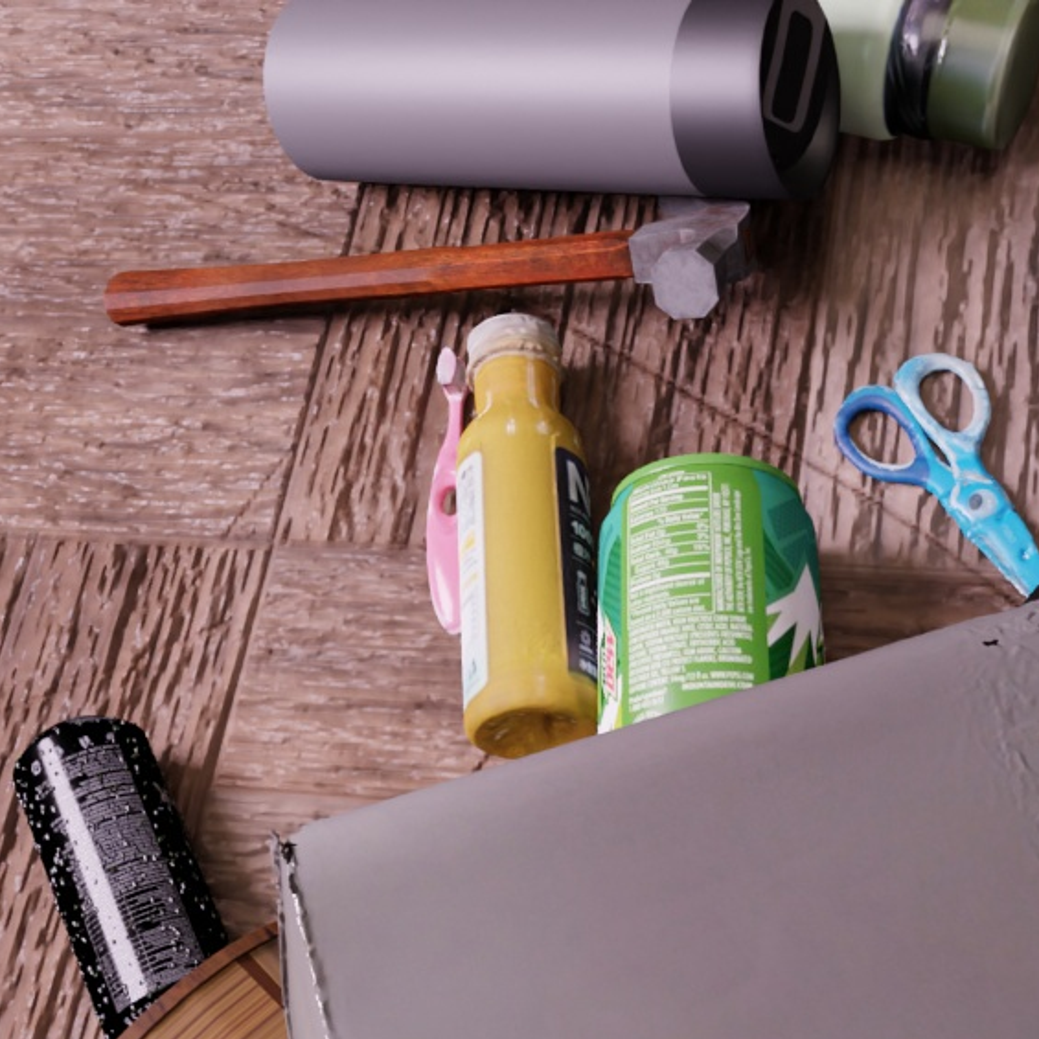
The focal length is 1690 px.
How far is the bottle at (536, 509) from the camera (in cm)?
67.1
